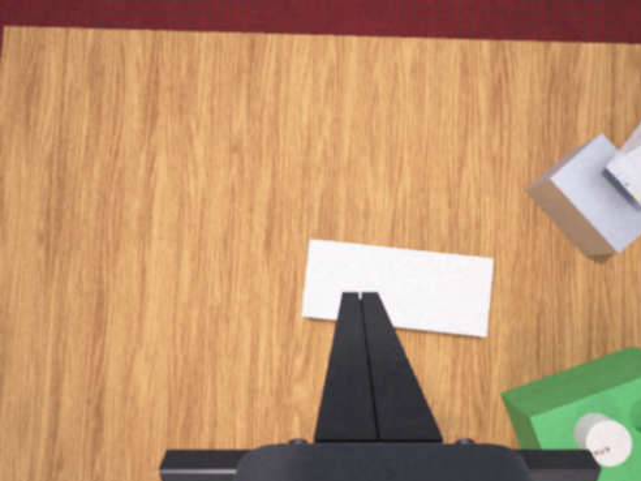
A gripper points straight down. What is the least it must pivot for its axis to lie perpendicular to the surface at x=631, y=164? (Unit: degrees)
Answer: 59
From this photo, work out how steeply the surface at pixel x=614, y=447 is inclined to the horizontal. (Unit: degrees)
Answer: 0
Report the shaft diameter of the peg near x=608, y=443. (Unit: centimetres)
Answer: 3.4
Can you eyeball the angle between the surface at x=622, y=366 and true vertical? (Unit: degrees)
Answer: 0
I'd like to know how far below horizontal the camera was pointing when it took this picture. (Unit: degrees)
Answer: 85
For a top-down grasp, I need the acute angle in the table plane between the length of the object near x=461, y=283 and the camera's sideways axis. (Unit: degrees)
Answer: 6
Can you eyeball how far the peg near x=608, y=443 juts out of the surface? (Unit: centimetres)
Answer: 1.9
